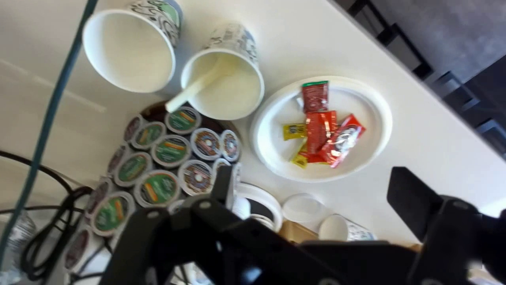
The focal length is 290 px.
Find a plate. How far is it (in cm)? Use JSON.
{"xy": [354, 98], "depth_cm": 43.7}
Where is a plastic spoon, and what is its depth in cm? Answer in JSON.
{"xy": [223, 68], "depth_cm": 36.4}
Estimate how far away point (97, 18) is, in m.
0.265
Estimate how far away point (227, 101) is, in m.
0.347
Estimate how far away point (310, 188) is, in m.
0.594
